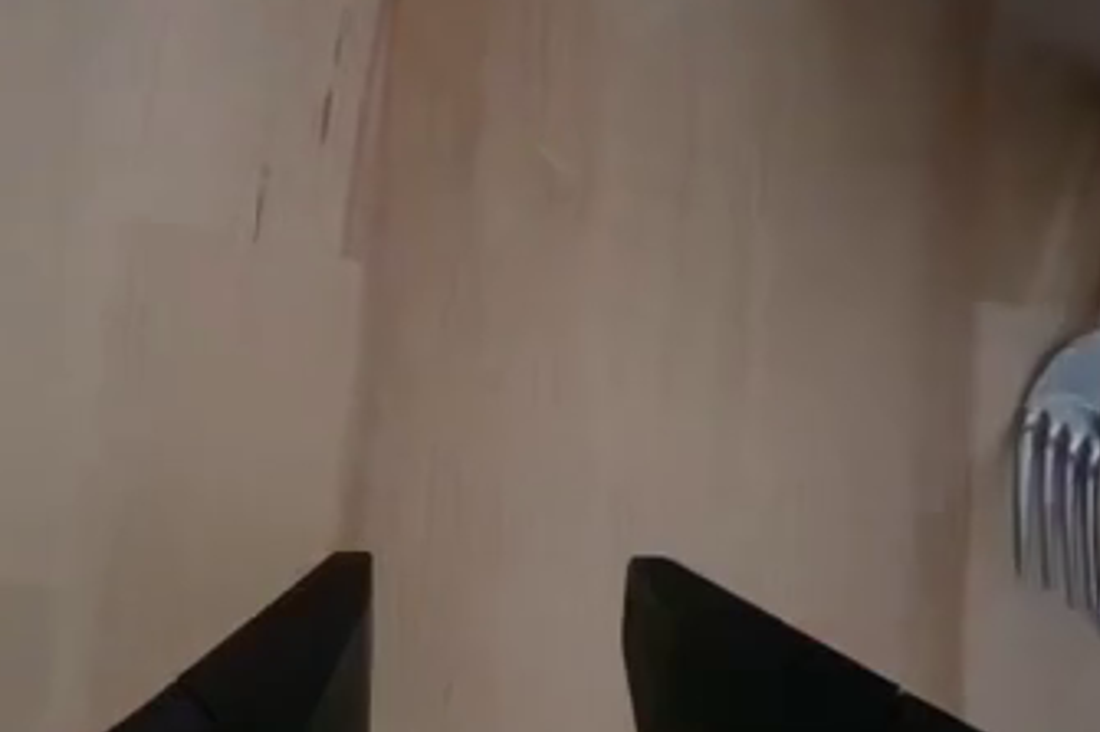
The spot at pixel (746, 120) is 0.00 m above the table.
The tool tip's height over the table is 0.09 m.
